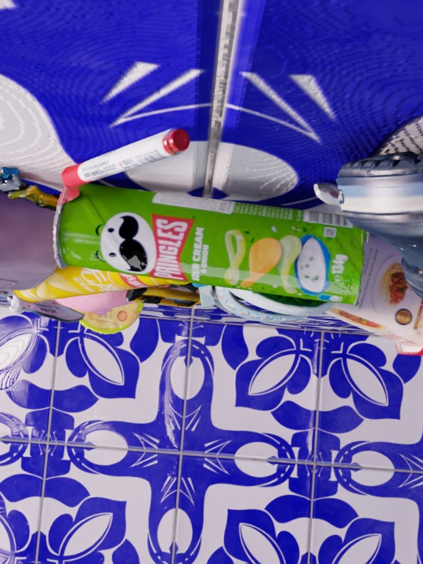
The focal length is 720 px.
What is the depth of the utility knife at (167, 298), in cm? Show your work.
Opposite edges: (127, 292), (199, 298)
Actual size across the view ≈ 9.0 cm
Size in pixels = √((199 − 127)² + (298 − 292)²) = 72 px
Distance = focal length × actual size ÷ size in pixels = 720 × 9.0 ÷ 72 = 90.0 cm
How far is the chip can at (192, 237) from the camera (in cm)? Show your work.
Opposite edges: (54, 225), (364, 267)
Actual size across the view ≈ 24.3 cm
Size in pixels = √((364 − 54)² + (267 − 225)²) = 313 px
Distance = focal length × actual size ÷ size in pixels = 720 × 24.3 ÷ 313 = 55.9 cm
